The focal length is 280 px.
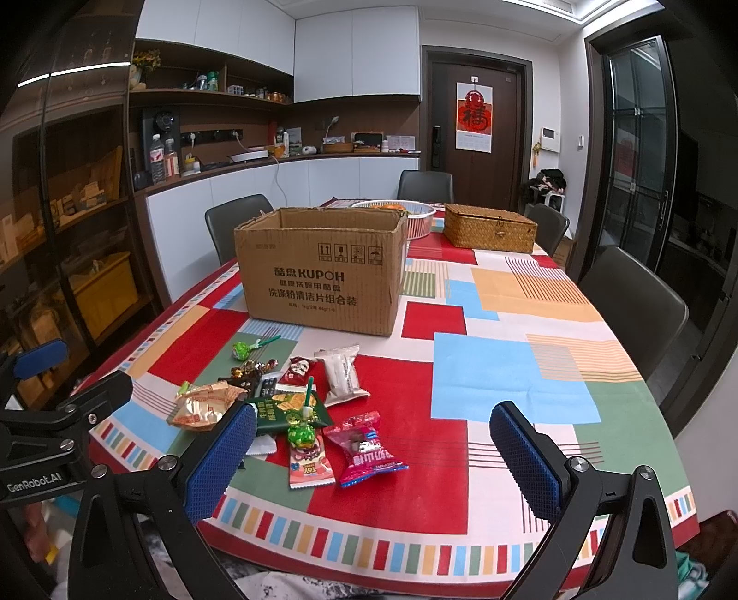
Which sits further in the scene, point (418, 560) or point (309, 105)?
point (309, 105)

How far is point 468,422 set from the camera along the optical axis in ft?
0.905

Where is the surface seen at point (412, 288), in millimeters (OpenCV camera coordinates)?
(73, -56, 531)

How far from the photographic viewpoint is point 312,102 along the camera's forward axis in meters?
1.844

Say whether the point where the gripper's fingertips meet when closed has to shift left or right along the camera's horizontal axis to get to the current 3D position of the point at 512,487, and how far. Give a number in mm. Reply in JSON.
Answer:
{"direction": "right", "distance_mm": 126}

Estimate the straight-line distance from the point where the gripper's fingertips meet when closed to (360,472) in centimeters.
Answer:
12.5

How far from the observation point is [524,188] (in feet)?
6.865

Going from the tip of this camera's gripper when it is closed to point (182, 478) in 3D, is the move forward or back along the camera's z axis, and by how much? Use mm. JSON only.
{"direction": "back", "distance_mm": 73}

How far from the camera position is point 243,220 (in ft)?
3.370

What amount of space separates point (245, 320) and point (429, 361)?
0.990 feet

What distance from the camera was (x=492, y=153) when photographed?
7.032ft

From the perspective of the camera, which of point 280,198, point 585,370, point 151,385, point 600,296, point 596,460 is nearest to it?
point 596,460

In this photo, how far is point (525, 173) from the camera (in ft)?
6.640

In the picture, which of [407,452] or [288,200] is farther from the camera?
[288,200]

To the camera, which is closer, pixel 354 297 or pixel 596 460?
pixel 596 460

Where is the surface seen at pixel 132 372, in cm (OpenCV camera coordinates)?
(-36.9, 8.4, 31.3)

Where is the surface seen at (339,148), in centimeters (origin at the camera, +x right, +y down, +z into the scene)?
(-28.3, -141.4, 206.4)

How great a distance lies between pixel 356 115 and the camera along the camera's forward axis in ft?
6.650

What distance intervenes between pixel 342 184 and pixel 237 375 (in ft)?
7.084

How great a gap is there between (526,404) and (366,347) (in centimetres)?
22.1

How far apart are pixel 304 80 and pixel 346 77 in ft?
1.169

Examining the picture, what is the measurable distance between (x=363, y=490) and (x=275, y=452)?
9.3cm

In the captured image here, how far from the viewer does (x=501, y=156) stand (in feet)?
7.014

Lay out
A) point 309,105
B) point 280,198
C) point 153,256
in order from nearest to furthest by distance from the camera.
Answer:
point 153,256 < point 280,198 < point 309,105

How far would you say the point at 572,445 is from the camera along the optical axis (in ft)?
0.766

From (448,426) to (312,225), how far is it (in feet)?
1.287

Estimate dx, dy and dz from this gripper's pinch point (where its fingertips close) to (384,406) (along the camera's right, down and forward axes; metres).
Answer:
(0.011, 0.060, 0.171)
